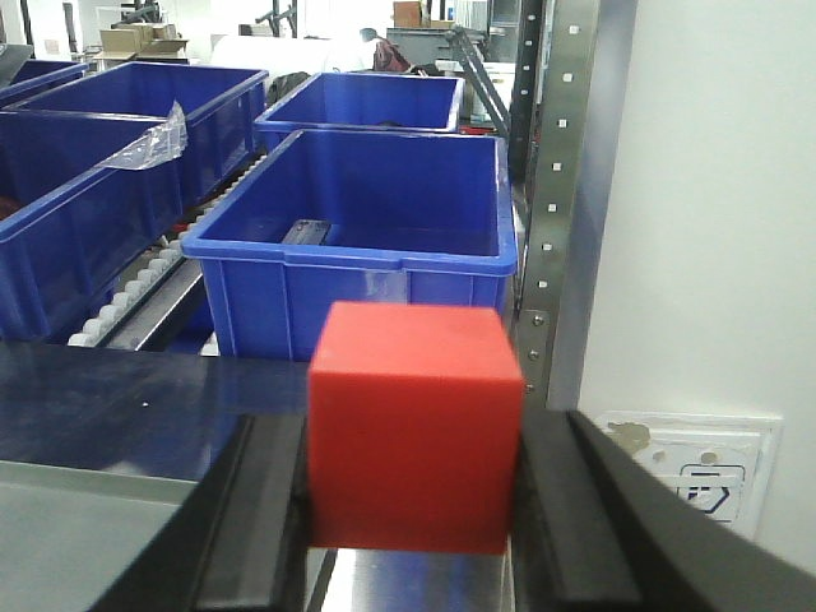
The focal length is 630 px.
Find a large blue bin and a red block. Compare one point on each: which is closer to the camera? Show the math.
Large blue bin: pixel (219, 98), depth ≈ 119.7 cm
Red block: pixel (417, 385), depth ≈ 9.3 cm
Compare the depths: 9.3 < 119.7
Closer: red block
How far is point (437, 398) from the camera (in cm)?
9.4
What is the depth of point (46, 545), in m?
0.436
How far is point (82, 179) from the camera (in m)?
0.800
